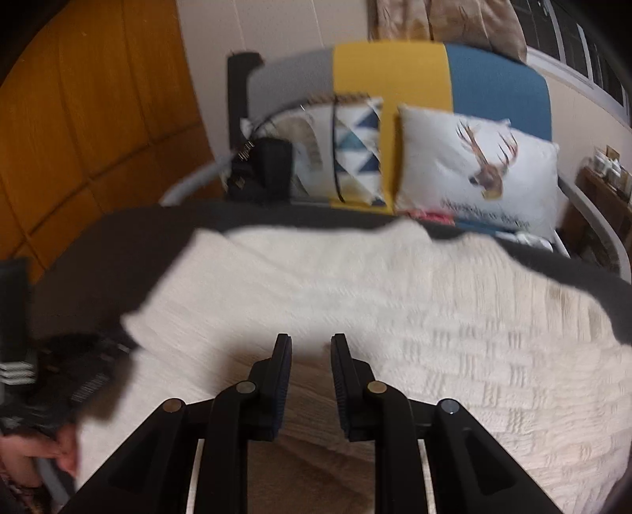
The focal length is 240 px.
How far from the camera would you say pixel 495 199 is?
0.480 metres

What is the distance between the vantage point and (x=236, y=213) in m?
0.358

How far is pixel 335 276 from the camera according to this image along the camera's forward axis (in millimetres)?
181

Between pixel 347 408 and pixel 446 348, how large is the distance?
0.273 feet

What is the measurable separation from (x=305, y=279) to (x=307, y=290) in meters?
0.012

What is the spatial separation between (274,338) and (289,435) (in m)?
0.060

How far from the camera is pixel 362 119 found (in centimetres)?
55.6

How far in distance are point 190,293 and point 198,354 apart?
57mm

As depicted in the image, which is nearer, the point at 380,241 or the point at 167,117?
the point at 380,241

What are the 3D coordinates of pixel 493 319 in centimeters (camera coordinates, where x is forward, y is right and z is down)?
(13.0, 12.4, 2.9)

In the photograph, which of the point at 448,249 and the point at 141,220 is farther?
the point at 141,220

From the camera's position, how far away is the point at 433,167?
532mm

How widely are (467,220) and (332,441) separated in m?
0.667

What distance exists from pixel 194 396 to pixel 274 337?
67 millimetres

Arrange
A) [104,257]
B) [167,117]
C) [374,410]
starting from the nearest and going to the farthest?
[374,410]
[104,257]
[167,117]

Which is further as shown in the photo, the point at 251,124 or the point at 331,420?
the point at 251,124

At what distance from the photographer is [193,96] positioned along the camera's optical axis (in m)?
1.016

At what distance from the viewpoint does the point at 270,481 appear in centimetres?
9.1

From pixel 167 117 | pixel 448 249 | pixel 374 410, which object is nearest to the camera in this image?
pixel 374 410

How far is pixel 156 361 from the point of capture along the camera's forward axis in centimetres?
15.0

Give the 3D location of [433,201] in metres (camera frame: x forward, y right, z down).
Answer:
(0.573, 0.325, -0.202)

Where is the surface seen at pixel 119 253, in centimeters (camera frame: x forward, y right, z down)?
(35.2, -36.2, -4.3)

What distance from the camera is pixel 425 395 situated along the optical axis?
0.344 ft
